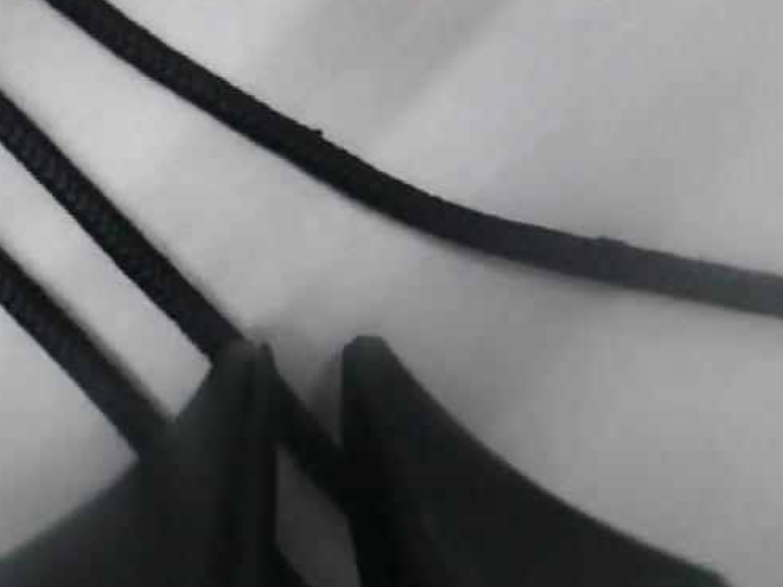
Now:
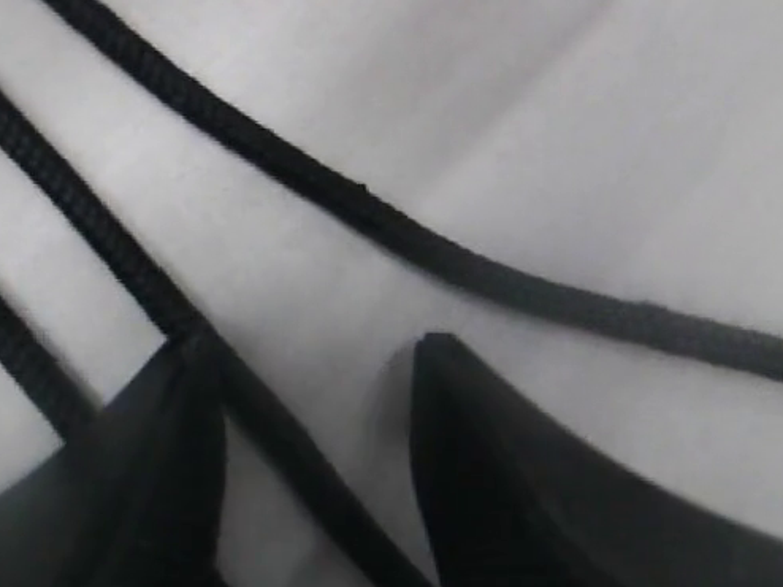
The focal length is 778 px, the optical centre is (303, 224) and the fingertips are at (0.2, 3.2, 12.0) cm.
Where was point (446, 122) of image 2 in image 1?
[403, 62]
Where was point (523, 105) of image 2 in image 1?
[481, 39]
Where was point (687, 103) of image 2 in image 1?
[649, 29]
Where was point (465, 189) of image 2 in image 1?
[423, 130]
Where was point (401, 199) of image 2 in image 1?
[359, 142]
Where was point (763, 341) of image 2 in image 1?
[722, 273]
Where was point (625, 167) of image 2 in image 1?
[586, 97]
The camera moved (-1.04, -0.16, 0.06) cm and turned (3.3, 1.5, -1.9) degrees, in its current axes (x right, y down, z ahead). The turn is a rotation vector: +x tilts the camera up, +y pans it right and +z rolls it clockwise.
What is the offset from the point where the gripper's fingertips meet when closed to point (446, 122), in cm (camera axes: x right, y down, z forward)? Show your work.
Same point in image 1: (403, 62)
Lens distortion: small
Without the rotation = (403, 62) rotated by (-3.3, -1.5, 1.9) degrees = (386, 112)
Shift in x = 386 - 446 = -60 px
Pixels from centre = 386 - 303 = 83 px
Depth = (focal length · move right - pixels from centre · move ahead) / shift = (778 · (-1.04) - 83 · 0.06) / (-60) = (-809.12 - 4.98) / (-60) = -814.1 / (-60) = 13.6 cm
Right of the camera = (x - centre x) · depth / focal length = (446 - 303) · 13.6 / 778 = 2.5 cm
Down from the camera = (y - centre y) · depth / focal length = (122 - 224) · 13.6 / 778 = -1.8 cm
Offset = (right, down, depth) - fingertips = (2.5, -1.8, 13.6) - (0.2, 3.2, 12.0) = (2.3, -5.0, 1.6) cm
Between the fingers? no
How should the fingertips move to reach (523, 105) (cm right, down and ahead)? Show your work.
Same point in image 1: (481, 39)
Lens distortion: small
Without the rotation = (481, 39) rotated by (-3.3, -1.5, 1.9) degrees = (463, 92)
Shift in x = 463 - 523 = -60 px
Pixels from centre = 463 - 303 = 160 px
Depth = (focal length · move right - pixels from centre · move ahead) / shift = (778 · (-1.04) - 160 · 0.06) / (-60) = (-809.12 - 9.6) / (-60) = -818.72 / (-60) = 13.6 cm
Right of the camera = (x - centre x) · depth / focal length = (523 - 303) · 13.6 / 778 = 3.8 cm
Down from the camera = (y - centre y) · depth / focal length = (105 - 224) · 13.6 / 778 = -2.1 cm
Offset = (right, down, depth) - fingertips = (3.8, -2.1, 13.6) - (0.2, 3.2, 12.0) = (3.6, -5.3, 1.6) cm
Between the fingers? no
